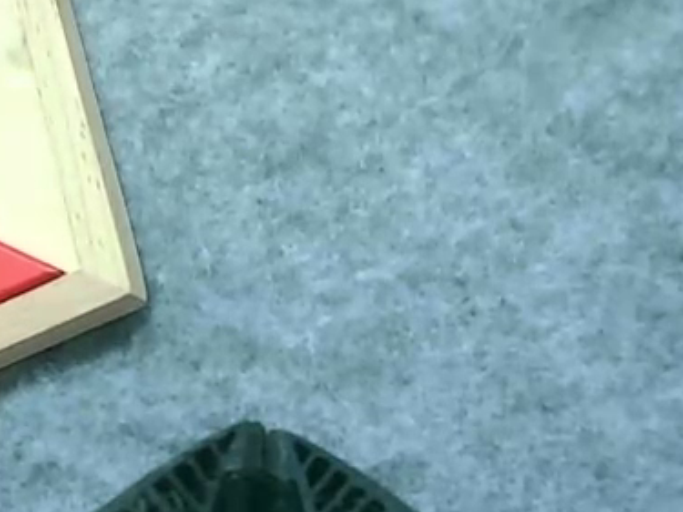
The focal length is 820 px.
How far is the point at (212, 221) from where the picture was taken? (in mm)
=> around 169 mm
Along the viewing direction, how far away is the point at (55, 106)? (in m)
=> around 0.177 m
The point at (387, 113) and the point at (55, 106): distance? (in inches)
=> around 2.8 in
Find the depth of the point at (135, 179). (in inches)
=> around 6.9 in
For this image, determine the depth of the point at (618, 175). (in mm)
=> around 153 mm
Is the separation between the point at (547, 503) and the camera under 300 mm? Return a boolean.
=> true
